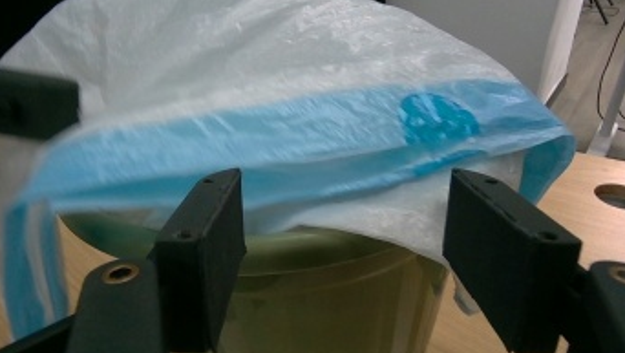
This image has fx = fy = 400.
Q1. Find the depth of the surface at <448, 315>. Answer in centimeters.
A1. 32.2cm.

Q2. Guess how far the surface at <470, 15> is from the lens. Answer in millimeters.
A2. 1689mm.

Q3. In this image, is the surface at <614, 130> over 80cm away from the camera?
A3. Yep.

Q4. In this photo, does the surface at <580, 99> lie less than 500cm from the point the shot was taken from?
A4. Yep.

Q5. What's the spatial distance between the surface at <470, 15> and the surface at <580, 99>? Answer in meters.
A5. 0.858m.

